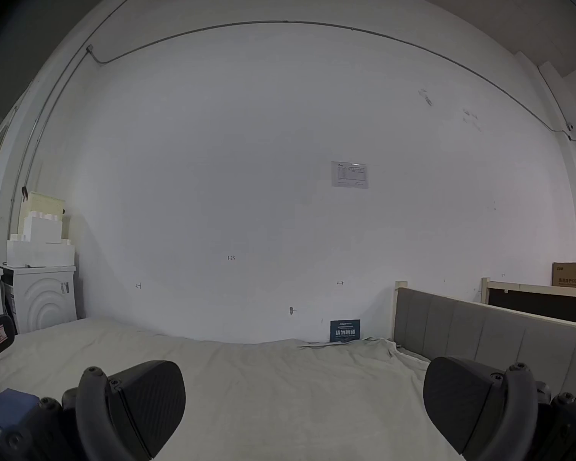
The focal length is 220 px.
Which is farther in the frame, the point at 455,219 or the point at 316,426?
the point at 455,219

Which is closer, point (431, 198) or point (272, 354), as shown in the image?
point (272, 354)

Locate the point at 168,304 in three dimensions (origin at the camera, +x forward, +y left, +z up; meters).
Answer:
(1.126, 0.722, -0.422)

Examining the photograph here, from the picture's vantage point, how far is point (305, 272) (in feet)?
3.797

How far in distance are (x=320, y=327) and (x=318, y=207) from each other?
67.7 centimetres

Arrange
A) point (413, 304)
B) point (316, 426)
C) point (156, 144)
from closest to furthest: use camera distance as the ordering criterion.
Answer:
1. point (316, 426)
2. point (413, 304)
3. point (156, 144)

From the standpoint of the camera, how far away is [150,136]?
1.285 meters

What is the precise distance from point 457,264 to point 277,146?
141.3 cm

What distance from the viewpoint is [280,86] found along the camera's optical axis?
1329 millimetres

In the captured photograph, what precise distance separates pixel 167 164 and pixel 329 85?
1224mm

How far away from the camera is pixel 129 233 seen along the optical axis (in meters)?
1.192

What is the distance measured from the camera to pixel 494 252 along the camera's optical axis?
116.5 cm

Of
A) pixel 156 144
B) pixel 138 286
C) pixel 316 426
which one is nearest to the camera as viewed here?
pixel 316 426

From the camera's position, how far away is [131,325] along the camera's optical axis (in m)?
1.085

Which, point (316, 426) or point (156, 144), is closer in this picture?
point (316, 426)

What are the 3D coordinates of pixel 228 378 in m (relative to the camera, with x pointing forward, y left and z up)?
(0.650, 0.230, -0.529)

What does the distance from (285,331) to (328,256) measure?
0.481 m

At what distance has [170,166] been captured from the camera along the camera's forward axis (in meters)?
1.249

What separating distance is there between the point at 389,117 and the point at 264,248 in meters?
1.238

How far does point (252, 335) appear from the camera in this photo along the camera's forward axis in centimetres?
110.2

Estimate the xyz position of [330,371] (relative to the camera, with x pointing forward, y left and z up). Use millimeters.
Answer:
(705, -158, -541)

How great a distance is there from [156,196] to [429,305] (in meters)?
1.593

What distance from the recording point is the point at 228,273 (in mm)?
1156
